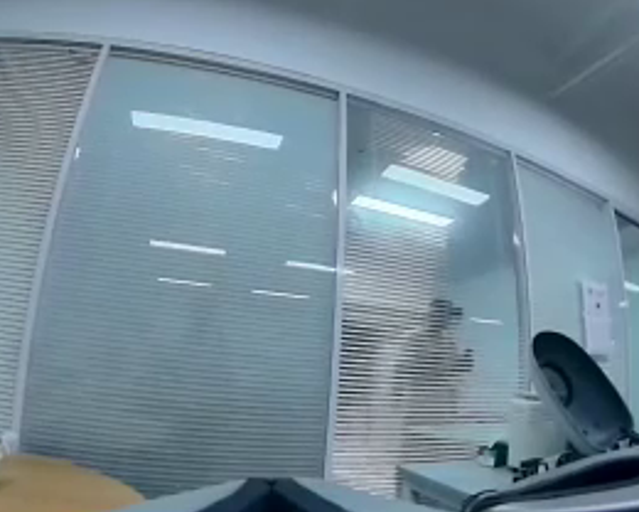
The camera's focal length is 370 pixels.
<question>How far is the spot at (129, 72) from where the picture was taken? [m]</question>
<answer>1.38 m</answer>
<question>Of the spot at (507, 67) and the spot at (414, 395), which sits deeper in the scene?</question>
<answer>the spot at (507, 67)</answer>
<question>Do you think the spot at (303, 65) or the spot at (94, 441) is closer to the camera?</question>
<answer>the spot at (94, 441)</answer>
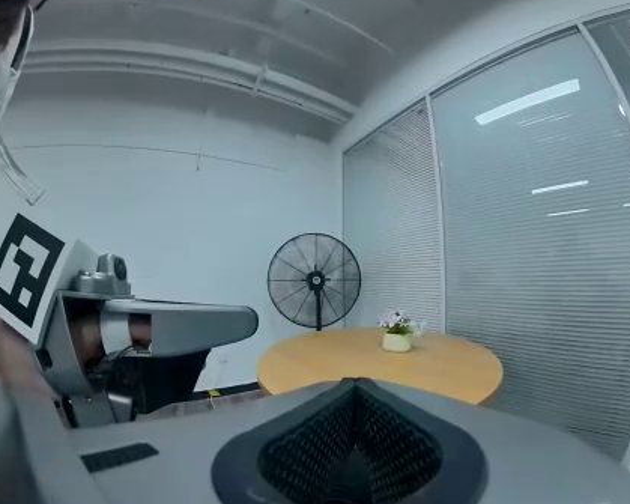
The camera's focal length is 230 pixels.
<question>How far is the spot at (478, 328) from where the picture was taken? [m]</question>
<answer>0.98 m</answer>
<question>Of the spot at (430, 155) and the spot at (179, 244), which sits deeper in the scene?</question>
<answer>the spot at (179, 244)</answer>
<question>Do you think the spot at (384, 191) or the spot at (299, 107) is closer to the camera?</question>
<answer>the spot at (384, 191)</answer>
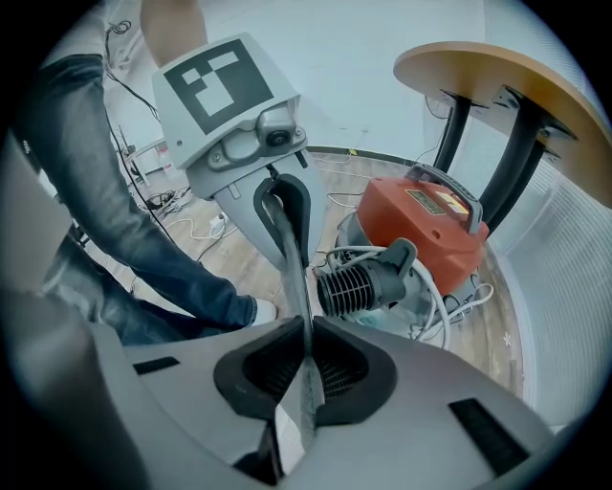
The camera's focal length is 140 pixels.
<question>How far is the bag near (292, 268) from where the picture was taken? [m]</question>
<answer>0.13 m</answer>
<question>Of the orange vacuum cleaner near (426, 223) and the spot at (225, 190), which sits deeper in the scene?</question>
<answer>the orange vacuum cleaner near (426, 223)</answer>
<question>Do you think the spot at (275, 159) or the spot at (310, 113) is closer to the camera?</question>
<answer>the spot at (275, 159)</answer>
